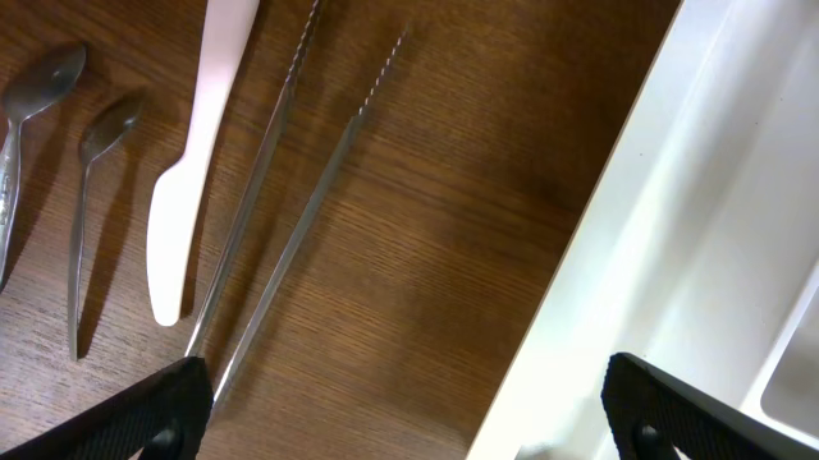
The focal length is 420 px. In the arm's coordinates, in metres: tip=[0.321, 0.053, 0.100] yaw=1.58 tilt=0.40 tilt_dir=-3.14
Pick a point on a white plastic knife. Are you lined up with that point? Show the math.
White plastic knife: at (166, 231)
Where the gripper would land: (408, 287)
Gap right in the picture: about -0.115 m
Gap up in the picture: about 0.027 m
Picture right, in the arm's axes = (cos(yaw), sin(yaw)) = (cos(1.58), sin(1.58)) = (-0.009, 1.000)
Picture up, in the arm's axes = (-sin(yaw), cos(yaw)) = (-1.000, -0.009)
Move = gap right * picture right + gap up * picture up = -0.115 * (-0.009, 1.000) + 0.027 * (-1.000, -0.009) = (-0.026, -0.115) m
Goal = tip + move = (0.321, 0.053) + (-0.026, -0.115) = (0.295, -0.062) m
Distance to move = sqrt((-0.026)^2 + (-0.115)^2) = 0.118 m
Lined up (within 0.02 m)? 0.118 >= 0.02, so no
